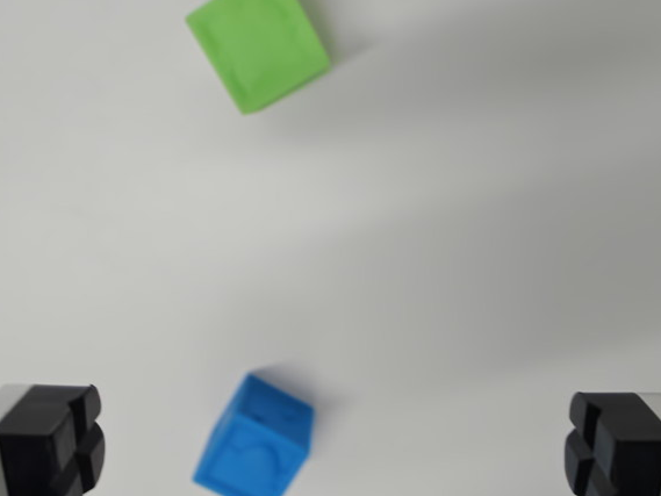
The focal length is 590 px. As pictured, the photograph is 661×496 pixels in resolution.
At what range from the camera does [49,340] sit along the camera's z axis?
39.8cm

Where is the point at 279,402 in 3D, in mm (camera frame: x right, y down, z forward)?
(-34, 102, 390)

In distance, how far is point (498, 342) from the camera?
389 mm

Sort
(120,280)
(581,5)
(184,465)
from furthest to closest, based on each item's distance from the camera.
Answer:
(184,465), (120,280), (581,5)

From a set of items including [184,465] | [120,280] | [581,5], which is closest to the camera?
[581,5]

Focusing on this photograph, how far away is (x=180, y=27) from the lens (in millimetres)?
347

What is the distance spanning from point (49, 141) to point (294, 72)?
0.166m

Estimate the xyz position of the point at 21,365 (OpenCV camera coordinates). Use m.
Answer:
(-0.207, 0.079, 0.402)

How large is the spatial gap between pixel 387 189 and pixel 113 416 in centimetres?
24.3

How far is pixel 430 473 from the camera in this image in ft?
1.361

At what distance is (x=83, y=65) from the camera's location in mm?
354

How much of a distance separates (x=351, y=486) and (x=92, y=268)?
23.2 centimetres

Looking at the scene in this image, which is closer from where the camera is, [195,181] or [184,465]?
[195,181]

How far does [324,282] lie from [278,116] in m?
0.109

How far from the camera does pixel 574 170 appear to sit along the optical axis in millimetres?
360

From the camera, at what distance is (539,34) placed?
1.119 ft

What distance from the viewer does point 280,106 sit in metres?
0.356

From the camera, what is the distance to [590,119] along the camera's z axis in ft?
1.154

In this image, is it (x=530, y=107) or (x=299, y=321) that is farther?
(x=299, y=321)

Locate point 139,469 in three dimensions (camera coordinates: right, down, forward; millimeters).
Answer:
(-134, 156, 420)

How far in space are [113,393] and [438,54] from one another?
0.306 m

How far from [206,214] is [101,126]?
81 mm

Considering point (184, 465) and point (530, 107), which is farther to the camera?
point (184, 465)
